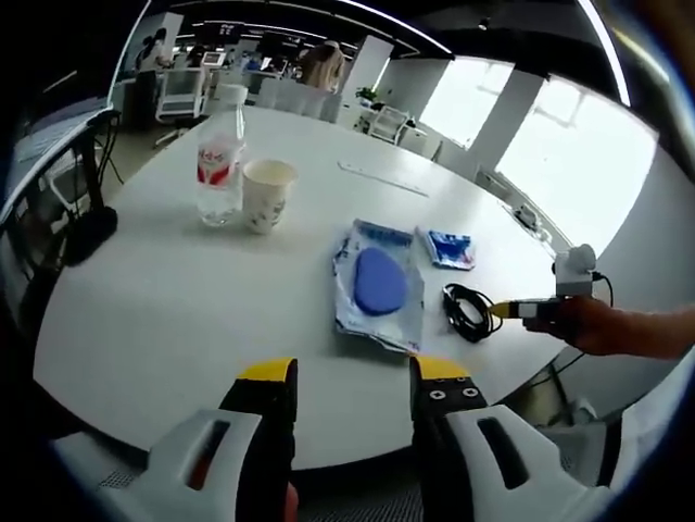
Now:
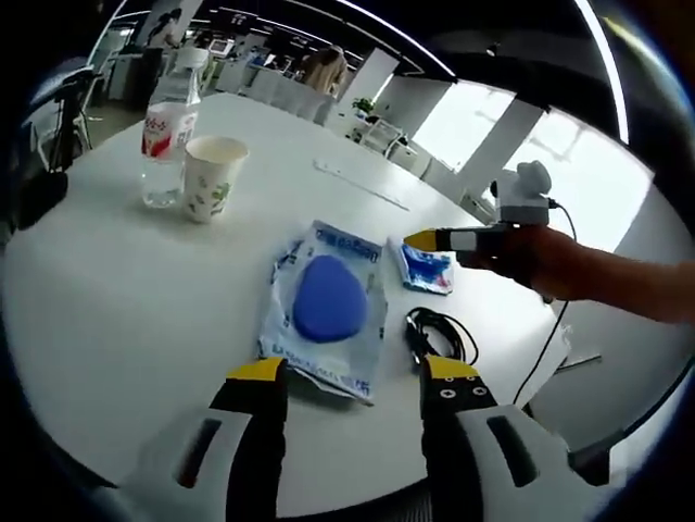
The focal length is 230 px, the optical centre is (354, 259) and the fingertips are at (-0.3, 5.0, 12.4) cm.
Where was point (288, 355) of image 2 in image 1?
[359, 326]
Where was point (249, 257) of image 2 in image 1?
[309, 257]
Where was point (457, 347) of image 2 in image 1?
[486, 317]
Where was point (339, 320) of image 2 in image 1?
[389, 298]
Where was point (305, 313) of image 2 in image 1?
[363, 295]
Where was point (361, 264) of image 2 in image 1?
[398, 251]
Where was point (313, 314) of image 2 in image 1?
[369, 295]
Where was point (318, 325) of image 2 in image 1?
[374, 303]
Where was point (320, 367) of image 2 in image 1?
[383, 334]
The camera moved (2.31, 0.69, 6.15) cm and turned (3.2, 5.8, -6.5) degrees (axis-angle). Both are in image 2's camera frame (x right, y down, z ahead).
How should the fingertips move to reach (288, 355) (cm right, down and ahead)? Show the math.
Match in image 1: (359, 326)
Lens distortion: too large to triangulate
Depth ≈ 15.6 cm
Right of the camera ≈ -4.9 cm
Down from the camera ≈ 7.1 cm
Offset = (right, down, depth) - fingertips = (-4.9, 7.1, 15.6) - (-0.3, 5.0, 12.4) = (-4.6, 2.1, 3.2) cm
Between the fingers? no
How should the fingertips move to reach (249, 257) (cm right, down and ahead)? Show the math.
Match in image 1: (309, 257)
Lens distortion: too large to triangulate
Depth ≈ 21.5 cm
Right of the camera ≈ -10.6 cm
Down from the camera ≈ -0.3 cm
Offset = (right, down, depth) - fingertips = (-10.6, -0.3, 21.5) - (-0.3, 5.0, 12.4) = (-10.3, -5.3, 9.1) cm
Between the fingers? no
